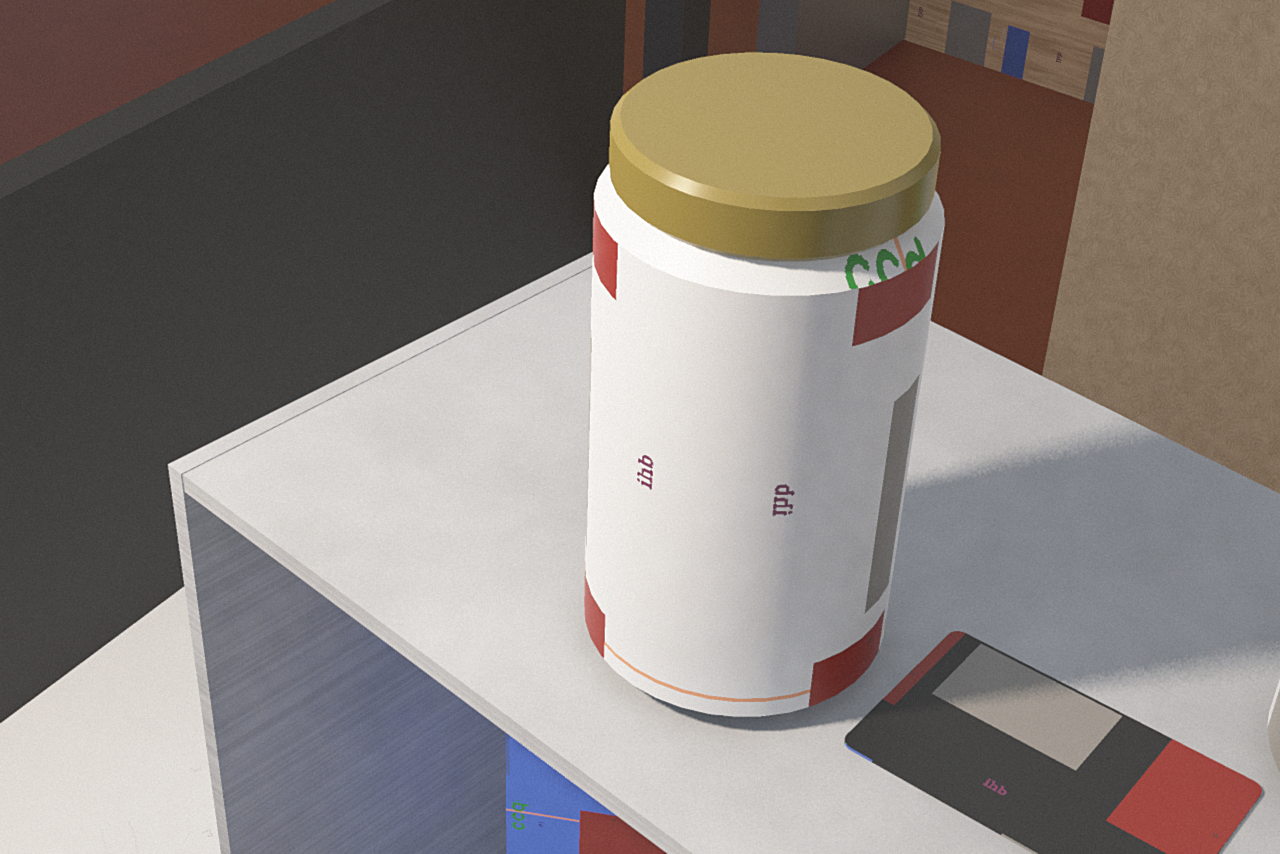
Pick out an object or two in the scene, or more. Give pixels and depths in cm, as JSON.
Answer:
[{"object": "card", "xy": [1047, 760], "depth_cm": 46.4}]

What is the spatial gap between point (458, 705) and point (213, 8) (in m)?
3.038

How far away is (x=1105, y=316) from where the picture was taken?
69.63 inches

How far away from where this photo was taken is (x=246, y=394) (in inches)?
35.08

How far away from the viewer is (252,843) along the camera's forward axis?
2.104ft

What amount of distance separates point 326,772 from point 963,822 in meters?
0.276

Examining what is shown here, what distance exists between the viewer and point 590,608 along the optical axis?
18.92 inches

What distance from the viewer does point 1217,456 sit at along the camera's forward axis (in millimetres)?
1774

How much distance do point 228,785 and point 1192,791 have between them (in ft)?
1.015

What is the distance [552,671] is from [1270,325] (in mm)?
1333

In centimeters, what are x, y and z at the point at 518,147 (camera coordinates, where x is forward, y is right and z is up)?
(101.2, -6.4, 14.6)

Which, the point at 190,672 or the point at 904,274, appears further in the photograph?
the point at 190,672

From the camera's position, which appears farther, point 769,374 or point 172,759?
point 172,759

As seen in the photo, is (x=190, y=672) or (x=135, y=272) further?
(x=190, y=672)

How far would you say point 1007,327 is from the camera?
2750 mm

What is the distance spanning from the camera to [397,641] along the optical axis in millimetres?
494

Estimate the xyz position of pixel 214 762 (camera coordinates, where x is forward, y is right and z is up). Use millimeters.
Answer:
(612, -135, -106)

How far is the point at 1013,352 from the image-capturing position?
2698mm
